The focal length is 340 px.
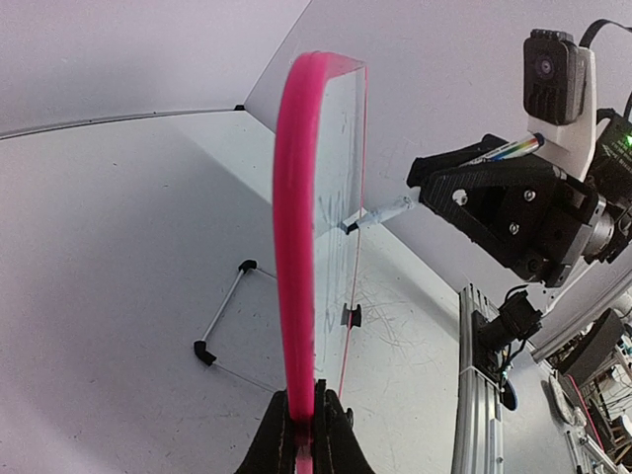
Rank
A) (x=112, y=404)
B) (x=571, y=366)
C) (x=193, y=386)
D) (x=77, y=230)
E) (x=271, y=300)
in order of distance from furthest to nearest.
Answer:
(x=571, y=366) > (x=271, y=300) > (x=77, y=230) > (x=193, y=386) > (x=112, y=404)

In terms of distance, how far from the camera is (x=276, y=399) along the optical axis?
0.08m

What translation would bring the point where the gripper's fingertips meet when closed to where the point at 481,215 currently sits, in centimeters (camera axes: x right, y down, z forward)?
(10.3, -6.1, 8.8)

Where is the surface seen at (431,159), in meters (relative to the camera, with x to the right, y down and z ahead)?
(0.063, -0.037, 0.163)

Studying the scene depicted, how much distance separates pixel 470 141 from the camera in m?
0.67

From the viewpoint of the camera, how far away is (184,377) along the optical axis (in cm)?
26.2

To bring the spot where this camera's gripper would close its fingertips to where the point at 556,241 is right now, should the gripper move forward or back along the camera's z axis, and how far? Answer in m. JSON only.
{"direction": "forward", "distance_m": 0.064}

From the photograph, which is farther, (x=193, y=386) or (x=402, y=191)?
(x=402, y=191)

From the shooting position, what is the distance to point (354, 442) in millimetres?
66

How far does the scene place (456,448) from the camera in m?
0.36

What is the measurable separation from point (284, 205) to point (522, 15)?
811 mm

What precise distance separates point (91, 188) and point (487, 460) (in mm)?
640

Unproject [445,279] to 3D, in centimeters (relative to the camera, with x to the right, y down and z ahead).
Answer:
(34.7, 12.3, 79.0)

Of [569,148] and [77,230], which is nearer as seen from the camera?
[569,148]

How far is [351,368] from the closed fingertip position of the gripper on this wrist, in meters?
0.32

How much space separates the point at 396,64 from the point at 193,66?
43.7cm

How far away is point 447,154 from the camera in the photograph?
0.546 ft

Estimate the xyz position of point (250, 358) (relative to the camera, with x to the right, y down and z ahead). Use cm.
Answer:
(-5.7, 12.8, 31.7)

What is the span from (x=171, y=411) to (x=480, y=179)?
0.902 feet

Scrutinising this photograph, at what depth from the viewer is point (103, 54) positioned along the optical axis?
38.9 centimetres

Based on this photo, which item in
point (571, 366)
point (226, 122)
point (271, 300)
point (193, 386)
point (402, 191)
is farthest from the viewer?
point (571, 366)

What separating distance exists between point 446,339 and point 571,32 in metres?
0.71

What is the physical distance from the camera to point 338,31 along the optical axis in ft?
2.28

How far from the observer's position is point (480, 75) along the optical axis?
61.0 cm

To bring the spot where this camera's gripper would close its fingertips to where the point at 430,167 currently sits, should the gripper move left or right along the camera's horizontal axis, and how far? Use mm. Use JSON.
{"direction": "right", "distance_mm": 61}

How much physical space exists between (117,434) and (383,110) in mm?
750
